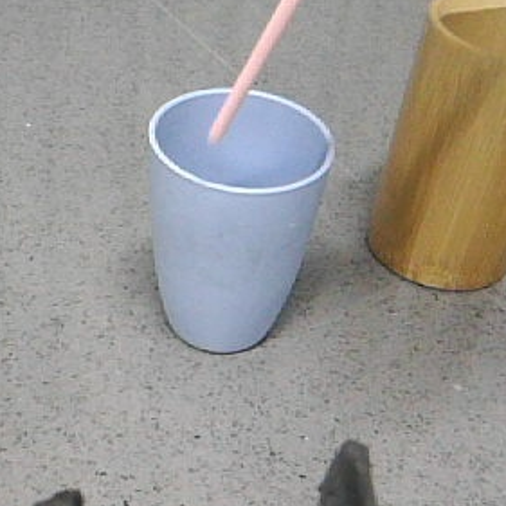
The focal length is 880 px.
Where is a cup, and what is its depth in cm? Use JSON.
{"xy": [236, 198], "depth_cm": 34.4}
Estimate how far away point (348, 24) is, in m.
0.693
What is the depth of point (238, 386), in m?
0.416
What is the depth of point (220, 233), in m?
0.360
